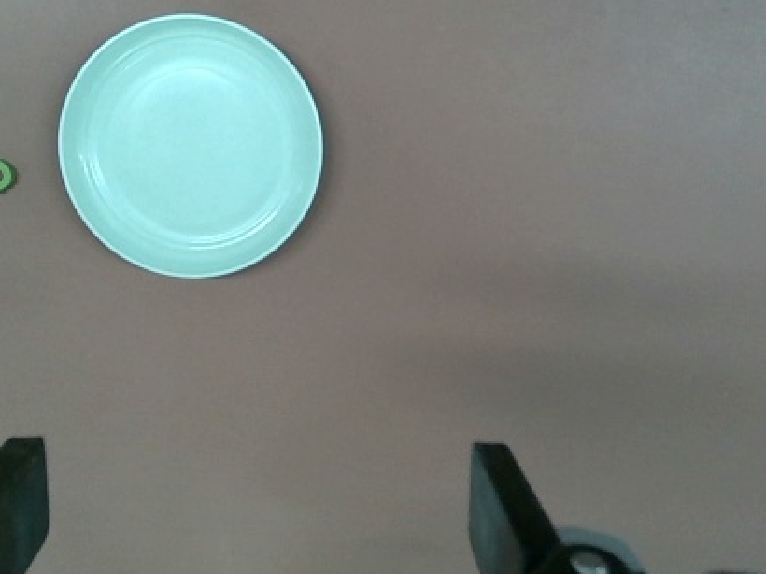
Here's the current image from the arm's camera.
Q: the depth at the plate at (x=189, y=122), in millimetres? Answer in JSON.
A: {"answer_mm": 561}
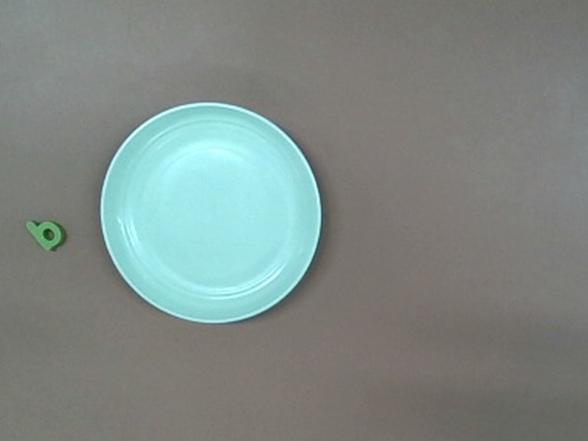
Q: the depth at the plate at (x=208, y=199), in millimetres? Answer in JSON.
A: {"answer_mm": 559}
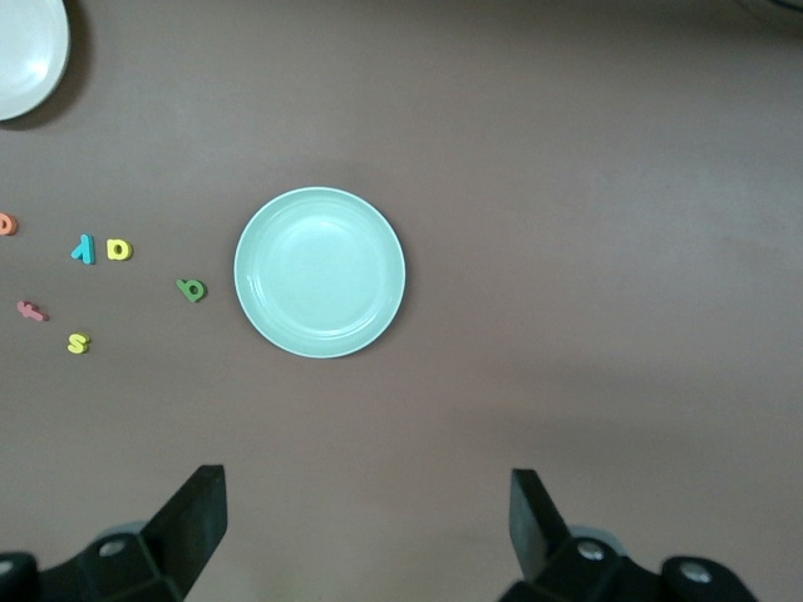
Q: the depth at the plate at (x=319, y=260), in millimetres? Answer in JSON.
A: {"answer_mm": 581}
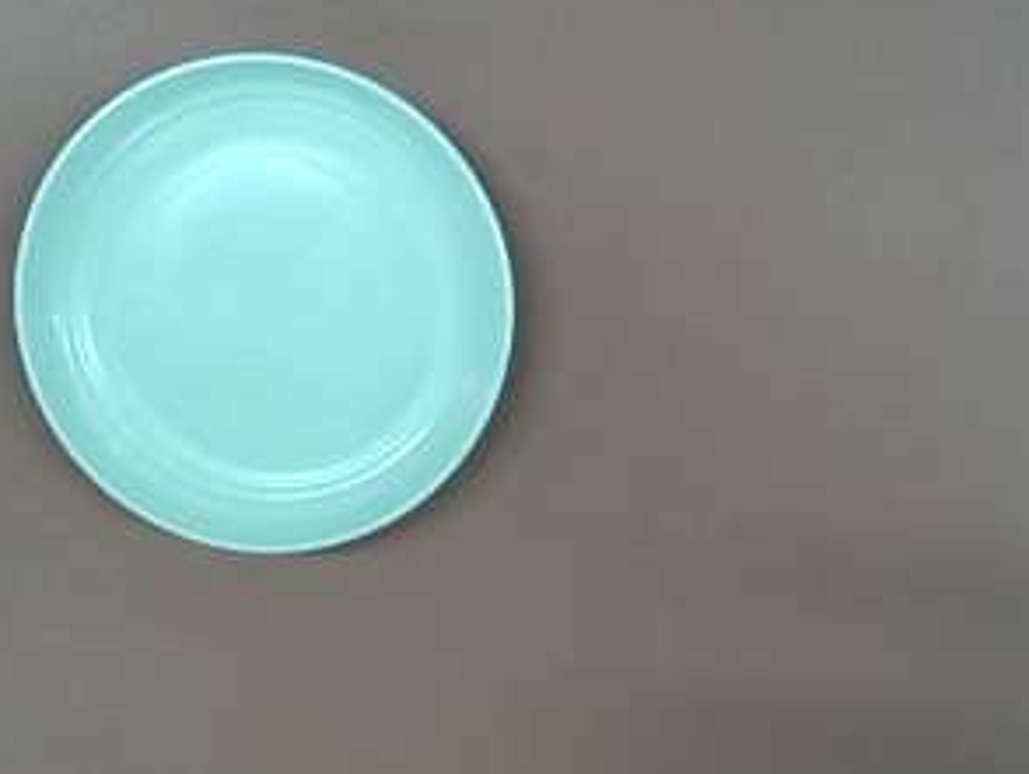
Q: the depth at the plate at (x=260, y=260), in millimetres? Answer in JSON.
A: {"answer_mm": 556}
